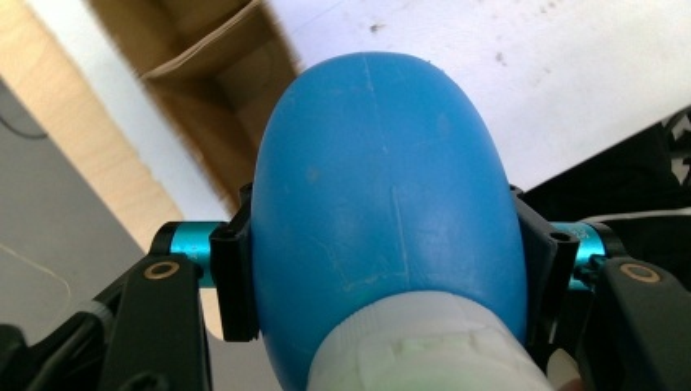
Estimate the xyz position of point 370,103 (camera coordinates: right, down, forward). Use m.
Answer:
(0.006, -0.021, 0.080)

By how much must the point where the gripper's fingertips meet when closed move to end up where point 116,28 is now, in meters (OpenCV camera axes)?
(-0.162, -0.119, 0.119)

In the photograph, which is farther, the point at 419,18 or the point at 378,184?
the point at 419,18

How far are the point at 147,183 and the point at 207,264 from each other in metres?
0.406

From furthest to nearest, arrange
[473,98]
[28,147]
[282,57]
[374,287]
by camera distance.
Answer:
[28,147] → [473,98] → [282,57] → [374,287]

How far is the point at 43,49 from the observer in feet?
1.252

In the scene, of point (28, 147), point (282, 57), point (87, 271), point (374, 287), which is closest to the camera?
point (374, 287)

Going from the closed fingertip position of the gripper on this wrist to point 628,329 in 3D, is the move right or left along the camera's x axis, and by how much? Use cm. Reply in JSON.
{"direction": "right", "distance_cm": 3.8}

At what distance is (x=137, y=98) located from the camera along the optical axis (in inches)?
15.63

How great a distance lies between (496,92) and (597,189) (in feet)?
0.937

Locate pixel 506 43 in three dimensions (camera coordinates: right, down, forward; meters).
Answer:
(0.182, -0.173, 0.398)

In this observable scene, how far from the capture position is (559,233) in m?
0.081

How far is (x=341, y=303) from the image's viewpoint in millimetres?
69

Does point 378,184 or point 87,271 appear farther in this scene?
point 87,271

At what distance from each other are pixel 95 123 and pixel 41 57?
8.2 cm

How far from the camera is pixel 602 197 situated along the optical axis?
553 millimetres

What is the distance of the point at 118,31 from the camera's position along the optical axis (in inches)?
9.12

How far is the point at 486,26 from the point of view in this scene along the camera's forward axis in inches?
15.45

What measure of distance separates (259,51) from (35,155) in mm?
979

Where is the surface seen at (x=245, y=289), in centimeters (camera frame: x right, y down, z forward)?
(-2.3, 2.2, 8.2)

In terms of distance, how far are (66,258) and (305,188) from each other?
51.19 inches

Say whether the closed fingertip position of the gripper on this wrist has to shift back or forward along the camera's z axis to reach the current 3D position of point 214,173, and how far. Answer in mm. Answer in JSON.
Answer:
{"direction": "forward", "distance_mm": 146}

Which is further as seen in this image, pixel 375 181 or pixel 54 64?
pixel 54 64

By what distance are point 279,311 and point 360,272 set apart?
21 millimetres

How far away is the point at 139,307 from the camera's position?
0.061 meters

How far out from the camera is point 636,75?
1.355 feet

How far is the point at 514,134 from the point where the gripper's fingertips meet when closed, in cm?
37.7
